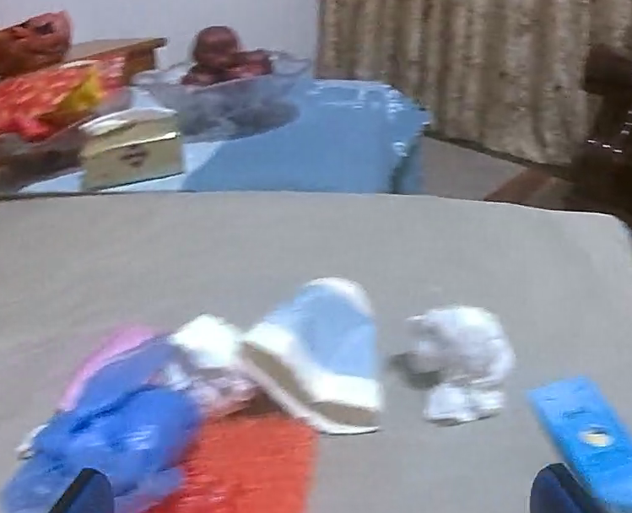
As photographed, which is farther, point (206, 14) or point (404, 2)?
point (404, 2)

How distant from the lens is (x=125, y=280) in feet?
1.333

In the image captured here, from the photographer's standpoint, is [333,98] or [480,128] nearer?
[333,98]

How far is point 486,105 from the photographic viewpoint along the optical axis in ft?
6.967

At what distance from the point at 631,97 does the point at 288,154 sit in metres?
0.996

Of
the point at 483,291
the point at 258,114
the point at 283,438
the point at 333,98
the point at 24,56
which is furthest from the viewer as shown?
the point at 24,56

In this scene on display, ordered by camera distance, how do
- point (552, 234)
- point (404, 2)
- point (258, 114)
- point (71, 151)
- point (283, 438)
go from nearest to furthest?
point (283, 438)
point (552, 234)
point (71, 151)
point (258, 114)
point (404, 2)

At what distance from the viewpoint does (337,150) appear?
665 mm

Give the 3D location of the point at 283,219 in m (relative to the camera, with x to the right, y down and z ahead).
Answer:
(-0.031, -0.034, 0.484)

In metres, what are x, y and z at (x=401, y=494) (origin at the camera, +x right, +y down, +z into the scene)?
(0.042, 0.116, 0.234)

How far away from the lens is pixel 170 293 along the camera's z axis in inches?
15.33

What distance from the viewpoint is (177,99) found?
2.217 ft

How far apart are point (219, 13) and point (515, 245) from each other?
195.4cm

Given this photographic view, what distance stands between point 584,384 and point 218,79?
2.081 feet

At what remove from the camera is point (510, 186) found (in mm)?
1828

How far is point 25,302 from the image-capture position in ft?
1.260

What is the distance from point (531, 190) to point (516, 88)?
51.7 centimetres

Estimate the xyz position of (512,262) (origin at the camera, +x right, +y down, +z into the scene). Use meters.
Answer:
(0.167, 0.003, 0.420)

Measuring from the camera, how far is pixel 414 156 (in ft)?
3.635

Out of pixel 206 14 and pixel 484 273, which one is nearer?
pixel 484 273

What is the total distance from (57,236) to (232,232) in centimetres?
18.6

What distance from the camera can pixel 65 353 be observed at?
33.0cm

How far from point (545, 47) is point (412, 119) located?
128.2 cm
